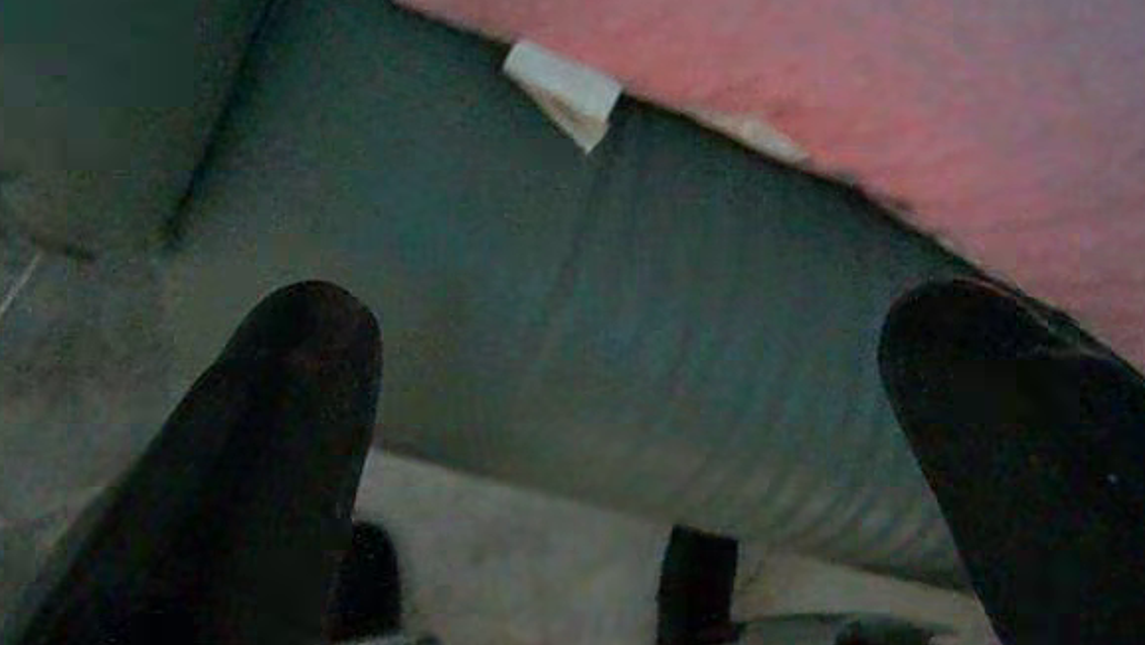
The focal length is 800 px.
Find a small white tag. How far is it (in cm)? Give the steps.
Location: (576, 95)
Edge pixels: (522, 41), (607, 124)
Span in pixels = √((607 - 522)² + (124 - 41)²) = 119 px
Physical span ≈ 4.8 cm
Depth = focal length × physical span / span in pixels = 800 × 4.8 / 119 = 32.3 cm
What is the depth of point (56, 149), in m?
0.236
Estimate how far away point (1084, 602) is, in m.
0.066
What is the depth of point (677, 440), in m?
0.348
